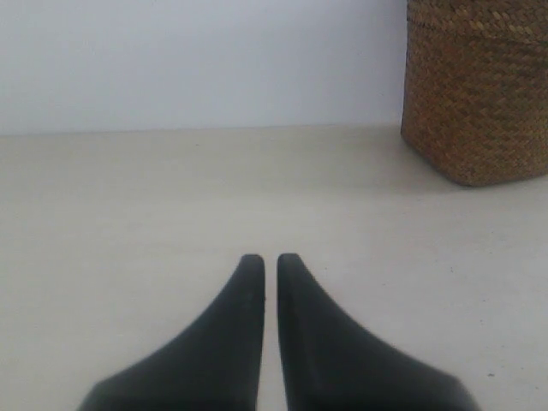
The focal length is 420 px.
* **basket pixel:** 479,94
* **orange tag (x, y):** Orange tag not visible.
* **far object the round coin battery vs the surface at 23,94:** Not in this picture.
